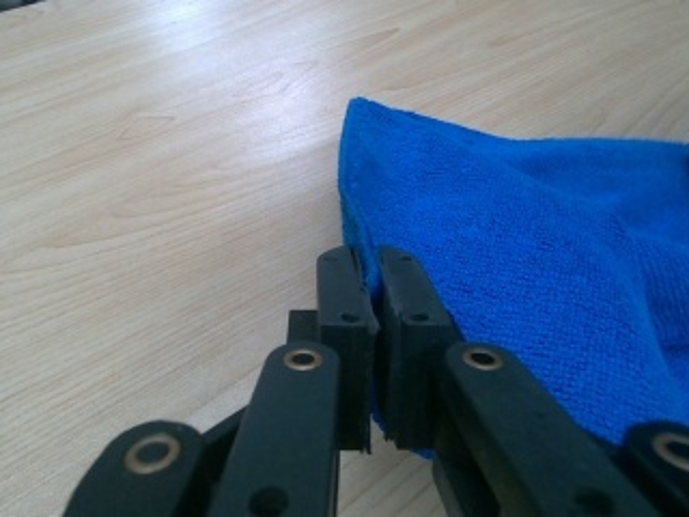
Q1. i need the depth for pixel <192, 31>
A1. 31.2 cm.

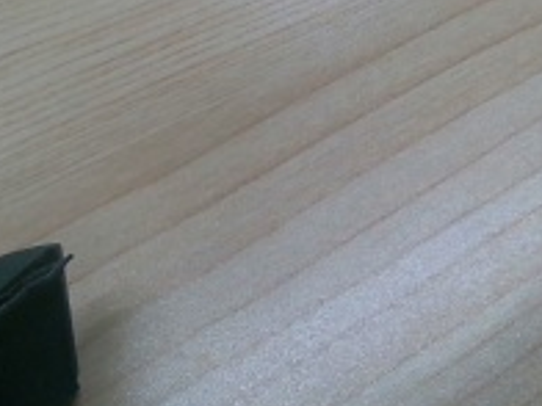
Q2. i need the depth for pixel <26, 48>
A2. 13.2 cm.

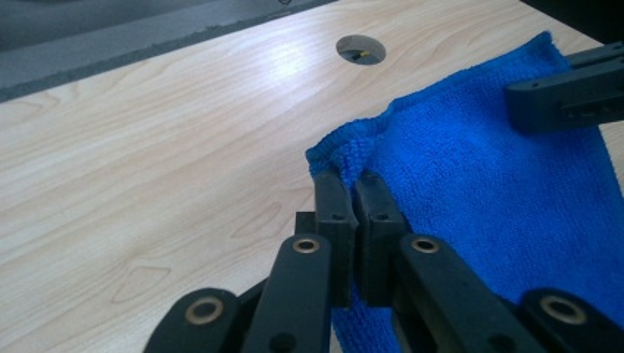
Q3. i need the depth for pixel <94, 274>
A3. 17.3 cm.

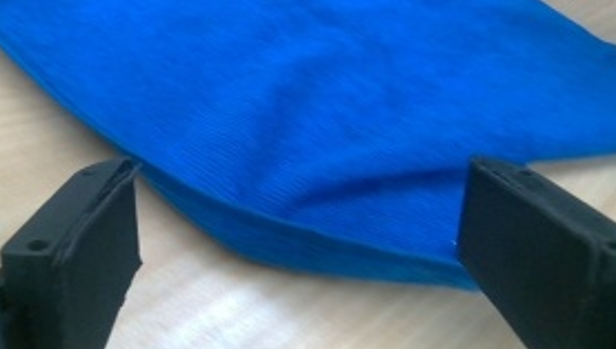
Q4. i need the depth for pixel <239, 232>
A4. 16.7 cm.

